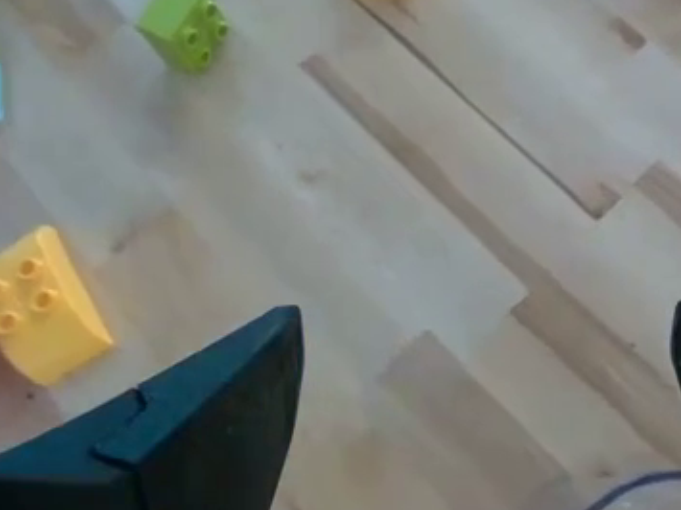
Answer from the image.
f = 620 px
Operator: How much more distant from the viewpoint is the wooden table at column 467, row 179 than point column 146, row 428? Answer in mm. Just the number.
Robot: 212
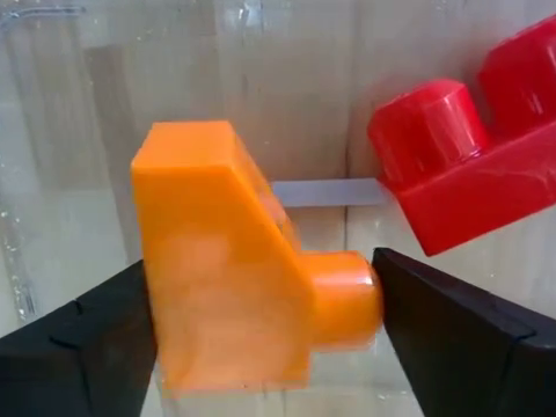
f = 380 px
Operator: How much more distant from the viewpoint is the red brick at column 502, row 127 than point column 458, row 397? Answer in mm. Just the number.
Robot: 26
